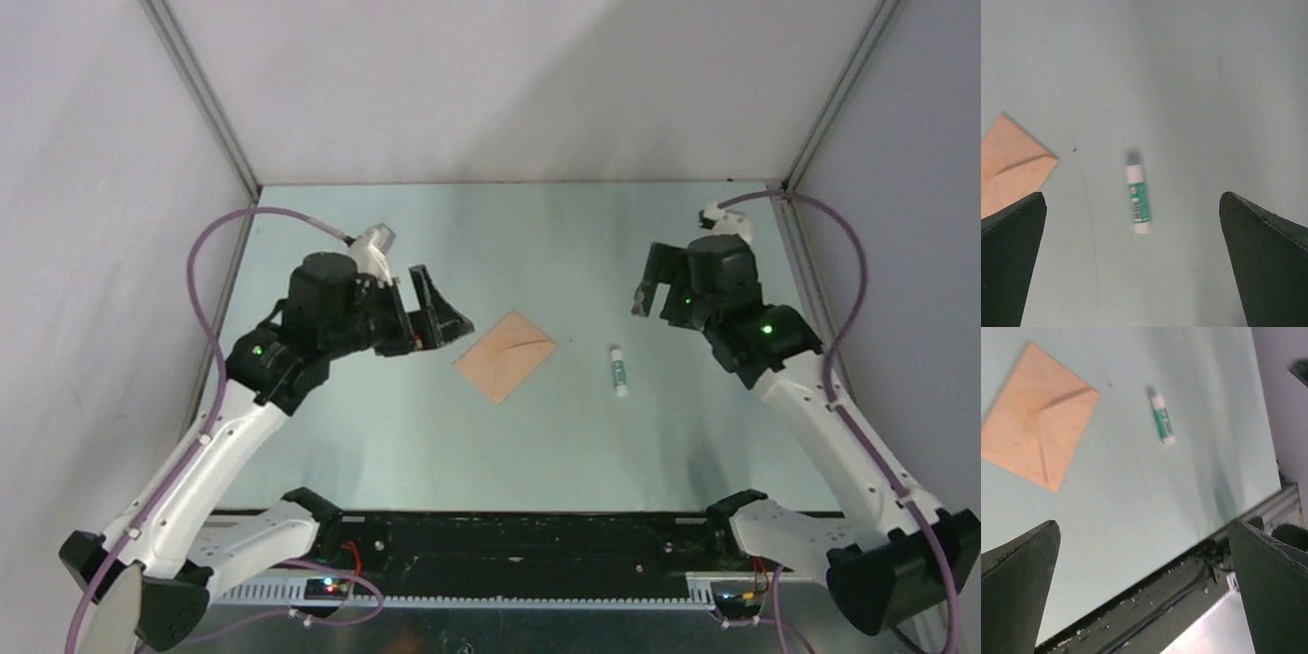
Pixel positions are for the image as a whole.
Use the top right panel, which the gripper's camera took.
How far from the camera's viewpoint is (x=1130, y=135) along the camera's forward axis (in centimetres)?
37.0

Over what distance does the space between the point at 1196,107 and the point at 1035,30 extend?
24.9 centimetres

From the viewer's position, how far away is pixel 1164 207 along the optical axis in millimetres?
359

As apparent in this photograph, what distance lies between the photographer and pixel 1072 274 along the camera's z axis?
0.375m

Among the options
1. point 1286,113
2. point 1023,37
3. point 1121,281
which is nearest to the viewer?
point 1286,113

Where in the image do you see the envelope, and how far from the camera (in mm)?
(999, 173), 399 mm

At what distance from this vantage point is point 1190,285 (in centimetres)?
35.0

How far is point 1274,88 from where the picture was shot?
343 mm

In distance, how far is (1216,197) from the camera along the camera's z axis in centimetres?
34.9

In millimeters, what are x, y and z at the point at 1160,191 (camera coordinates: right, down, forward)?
(19, 34, 361)

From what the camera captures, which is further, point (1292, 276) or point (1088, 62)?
point (1088, 62)

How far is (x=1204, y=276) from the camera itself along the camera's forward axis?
0.348 m

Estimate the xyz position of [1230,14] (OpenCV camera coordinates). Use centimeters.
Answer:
(10.3, -17.9, 35.5)

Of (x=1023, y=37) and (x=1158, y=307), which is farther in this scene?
(x=1023, y=37)

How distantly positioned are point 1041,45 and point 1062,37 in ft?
0.107

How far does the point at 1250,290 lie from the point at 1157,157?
25.7cm

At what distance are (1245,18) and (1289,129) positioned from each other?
14.2 centimetres

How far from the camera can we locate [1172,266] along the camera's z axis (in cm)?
35.4
